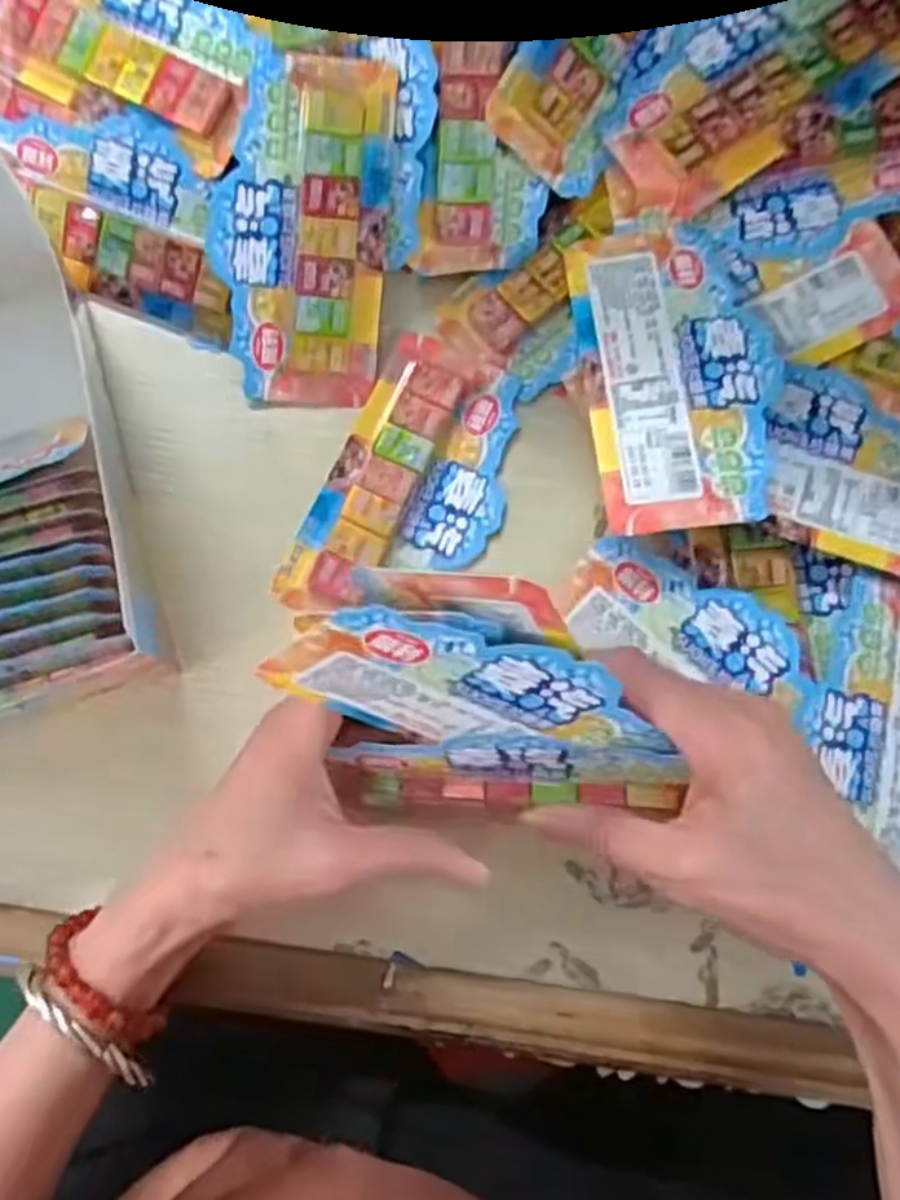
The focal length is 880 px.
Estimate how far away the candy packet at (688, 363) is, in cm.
37.9
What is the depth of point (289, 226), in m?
0.391
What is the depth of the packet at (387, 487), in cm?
40.9
